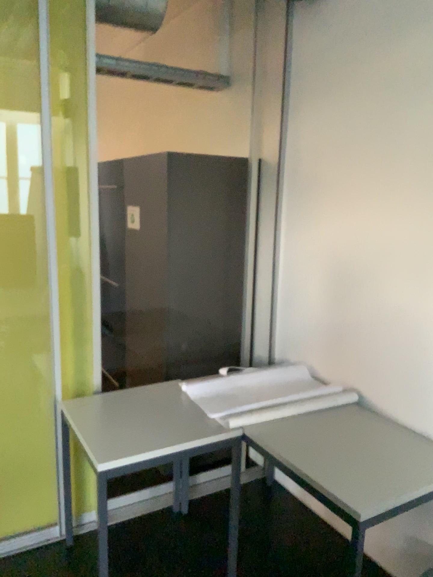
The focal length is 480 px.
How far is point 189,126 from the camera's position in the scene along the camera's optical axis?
361 cm

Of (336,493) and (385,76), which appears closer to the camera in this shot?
(336,493)

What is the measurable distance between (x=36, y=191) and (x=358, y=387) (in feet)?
5.59

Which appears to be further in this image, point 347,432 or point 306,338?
point 306,338

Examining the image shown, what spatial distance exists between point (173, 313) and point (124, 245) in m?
0.74

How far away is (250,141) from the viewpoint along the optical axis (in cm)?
265

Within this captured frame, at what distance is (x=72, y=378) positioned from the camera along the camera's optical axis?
2314 mm

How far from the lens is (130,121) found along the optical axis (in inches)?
185

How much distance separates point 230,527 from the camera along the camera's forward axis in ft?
7.73

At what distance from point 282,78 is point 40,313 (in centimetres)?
177

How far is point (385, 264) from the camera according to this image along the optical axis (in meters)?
2.09

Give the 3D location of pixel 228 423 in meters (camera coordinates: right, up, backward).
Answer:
(0.05, -0.58, -1.98)

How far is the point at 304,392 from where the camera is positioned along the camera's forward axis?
7.53ft

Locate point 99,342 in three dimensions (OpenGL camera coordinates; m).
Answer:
(-0.65, -0.34, -2.69)

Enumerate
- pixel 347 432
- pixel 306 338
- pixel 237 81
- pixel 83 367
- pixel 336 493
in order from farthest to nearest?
pixel 237 81, pixel 306 338, pixel 83 367, pixel 347 432, pixel 336 493

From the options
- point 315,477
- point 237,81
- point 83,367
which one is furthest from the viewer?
point 237,81

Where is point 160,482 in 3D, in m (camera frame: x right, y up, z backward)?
(-0.33, -1.19, -2.87)

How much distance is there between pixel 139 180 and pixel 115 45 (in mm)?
2181

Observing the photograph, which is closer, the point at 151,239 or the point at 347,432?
the point at 347,432

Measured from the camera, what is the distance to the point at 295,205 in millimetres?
2600

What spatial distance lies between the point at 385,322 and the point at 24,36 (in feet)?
6.32

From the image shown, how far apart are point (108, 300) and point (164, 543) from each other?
1611mm

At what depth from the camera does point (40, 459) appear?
230cm
